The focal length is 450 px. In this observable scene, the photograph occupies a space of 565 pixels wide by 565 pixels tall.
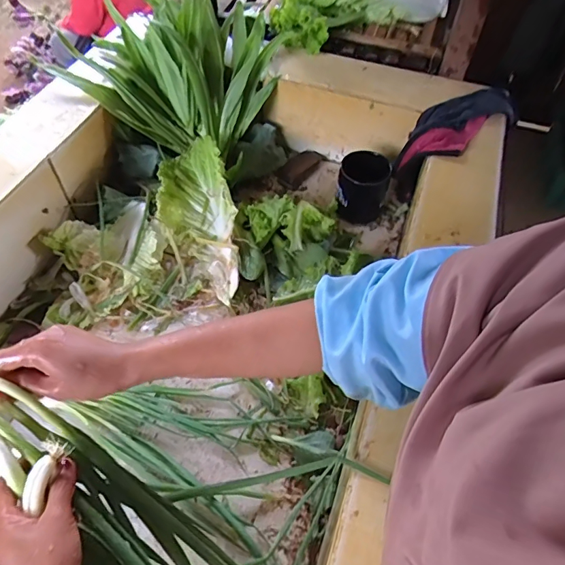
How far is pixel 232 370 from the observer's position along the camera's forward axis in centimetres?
41.4

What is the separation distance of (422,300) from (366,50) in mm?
607

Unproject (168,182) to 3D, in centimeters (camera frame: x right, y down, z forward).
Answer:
(-17.7, -15.5, 69.3)

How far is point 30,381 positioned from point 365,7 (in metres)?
0.763

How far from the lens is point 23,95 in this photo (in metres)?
2.113

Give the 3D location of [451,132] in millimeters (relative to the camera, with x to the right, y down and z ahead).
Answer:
(240, -213, 631)

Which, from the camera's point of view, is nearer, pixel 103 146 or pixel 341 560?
pixel 341 560

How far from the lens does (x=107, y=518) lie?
14.46 inches

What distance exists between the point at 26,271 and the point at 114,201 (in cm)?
16.1

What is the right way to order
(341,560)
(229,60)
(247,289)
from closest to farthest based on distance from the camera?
(341,560) < (247,289) < (229,60)

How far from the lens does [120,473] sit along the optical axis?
0.390 metres

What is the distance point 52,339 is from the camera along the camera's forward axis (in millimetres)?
388

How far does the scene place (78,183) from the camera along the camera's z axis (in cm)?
67.5

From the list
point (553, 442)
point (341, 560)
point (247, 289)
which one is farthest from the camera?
point (247, 289)

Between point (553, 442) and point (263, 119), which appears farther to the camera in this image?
point (263, 119)

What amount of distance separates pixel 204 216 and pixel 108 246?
0.501ft

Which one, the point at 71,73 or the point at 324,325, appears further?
the point at 71,73

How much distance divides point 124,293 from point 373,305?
410mm

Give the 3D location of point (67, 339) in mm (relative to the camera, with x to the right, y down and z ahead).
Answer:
(-191, 51, 396)

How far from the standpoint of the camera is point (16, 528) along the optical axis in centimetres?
33.6

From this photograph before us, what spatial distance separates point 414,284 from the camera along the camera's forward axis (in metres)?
0.331

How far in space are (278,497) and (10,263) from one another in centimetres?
46.8

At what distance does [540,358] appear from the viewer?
23.2cm
